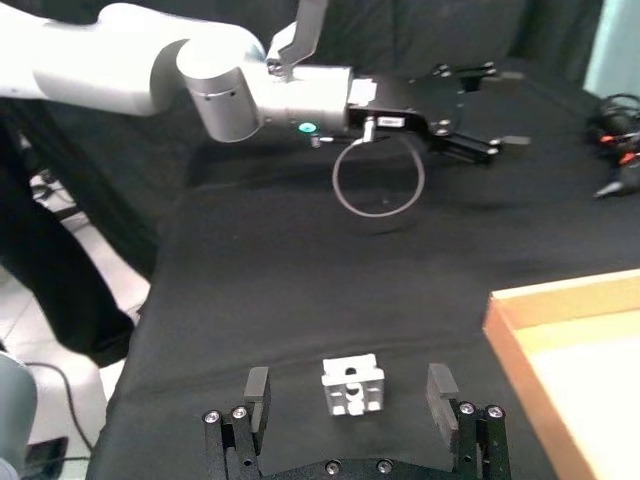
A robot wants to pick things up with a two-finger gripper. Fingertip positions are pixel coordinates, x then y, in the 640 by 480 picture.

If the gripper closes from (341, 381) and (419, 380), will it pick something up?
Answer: No

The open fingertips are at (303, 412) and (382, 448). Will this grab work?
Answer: No

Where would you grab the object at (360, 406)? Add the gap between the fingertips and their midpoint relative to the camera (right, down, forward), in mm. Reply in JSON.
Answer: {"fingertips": [[351, 365], [356, 445]], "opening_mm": 52, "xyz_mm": [22, 101, 246]}

